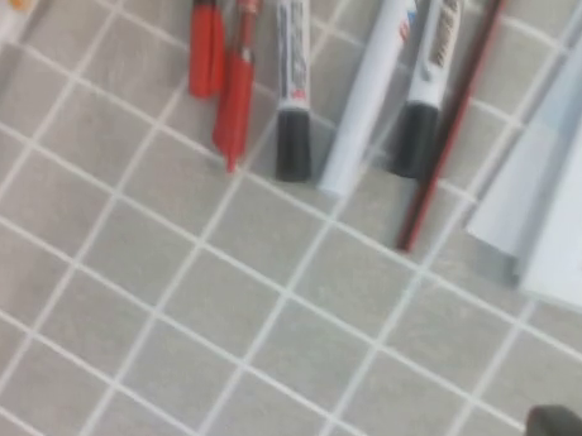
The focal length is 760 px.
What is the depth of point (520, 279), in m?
0.33
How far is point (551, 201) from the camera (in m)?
0.33
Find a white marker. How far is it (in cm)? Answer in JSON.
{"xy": [353, 133], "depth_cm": 34.6}
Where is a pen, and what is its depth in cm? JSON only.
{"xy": [432, 70], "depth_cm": 34.0}
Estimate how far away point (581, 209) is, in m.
0.32
